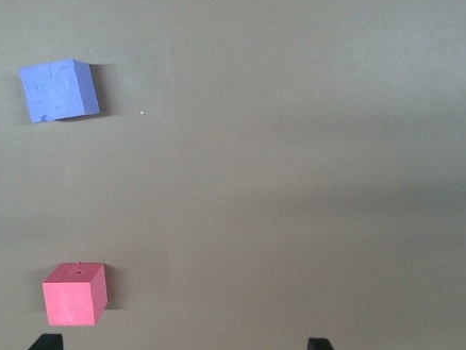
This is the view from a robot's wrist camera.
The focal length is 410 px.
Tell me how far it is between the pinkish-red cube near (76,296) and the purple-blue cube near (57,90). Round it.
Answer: Somewhere around 24 centimeters.
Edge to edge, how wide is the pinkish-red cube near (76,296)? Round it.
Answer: The pinkish-red cube near (76,296): about 8 centimeters.
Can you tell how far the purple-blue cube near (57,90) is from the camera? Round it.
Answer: About 45 centimeters from the camera.
